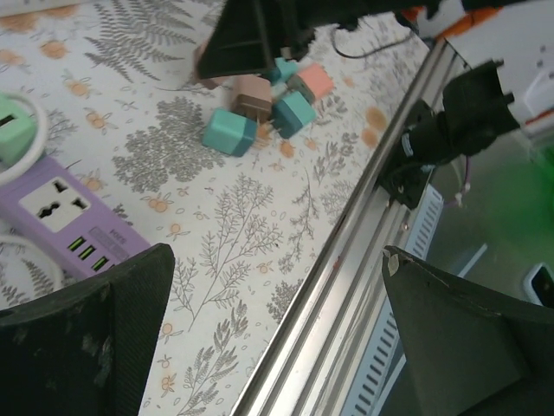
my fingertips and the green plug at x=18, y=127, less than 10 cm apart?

no

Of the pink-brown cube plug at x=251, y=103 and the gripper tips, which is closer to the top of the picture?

the pink-brown cube plug at x=251, y=103

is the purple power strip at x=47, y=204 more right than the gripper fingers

no

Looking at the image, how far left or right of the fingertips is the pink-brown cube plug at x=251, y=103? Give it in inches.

left: 1.1

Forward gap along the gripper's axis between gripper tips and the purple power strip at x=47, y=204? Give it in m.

0.077

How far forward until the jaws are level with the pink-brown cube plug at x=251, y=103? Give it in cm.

24.3

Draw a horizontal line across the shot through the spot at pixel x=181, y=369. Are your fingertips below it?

no

